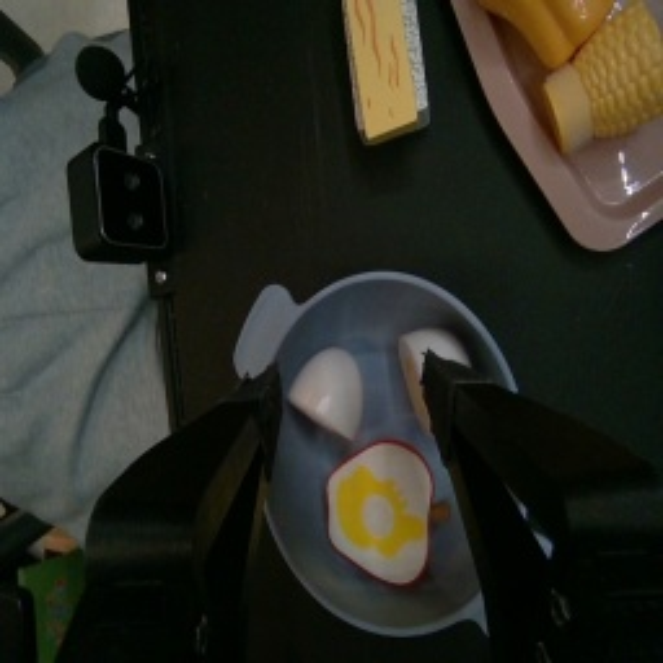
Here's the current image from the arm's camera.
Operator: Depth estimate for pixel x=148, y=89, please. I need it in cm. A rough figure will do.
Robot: 27 centimeters
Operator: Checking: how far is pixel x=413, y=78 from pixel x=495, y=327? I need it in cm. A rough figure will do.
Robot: 10 centimeters
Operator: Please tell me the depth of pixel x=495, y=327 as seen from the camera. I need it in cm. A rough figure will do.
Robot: 21 centimeters
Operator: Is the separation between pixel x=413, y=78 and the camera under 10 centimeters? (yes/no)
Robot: no
